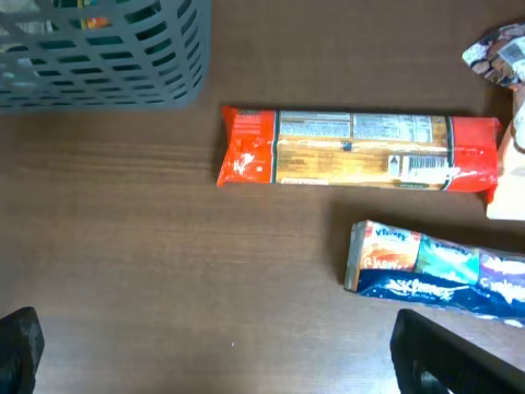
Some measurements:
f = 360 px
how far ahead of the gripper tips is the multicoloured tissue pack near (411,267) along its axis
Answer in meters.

Measured along the approach axis, the fingertips are short of the multicoloured tissue pack near (411,267) by 0.20 m.

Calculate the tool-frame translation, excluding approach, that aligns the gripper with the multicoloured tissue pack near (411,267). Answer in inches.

Aligning the claw with the multicoloured tissue pack near (411,267) in the gripper's own frame takes 7 in to the right and 5 in down.

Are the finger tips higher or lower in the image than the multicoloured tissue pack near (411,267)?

In the image, the finger tips appear lower than the multicoloured tissue pack near (411,267).

